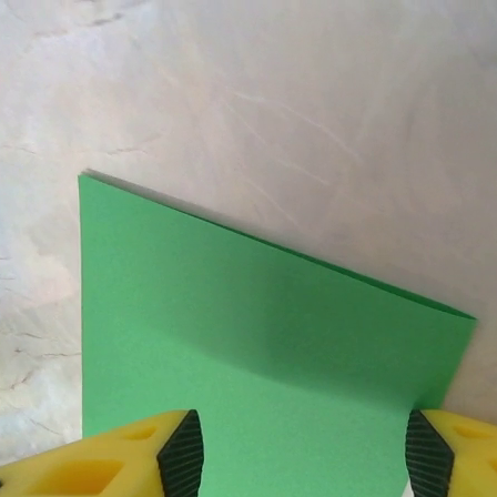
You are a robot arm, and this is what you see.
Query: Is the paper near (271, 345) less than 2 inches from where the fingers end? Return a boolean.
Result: True
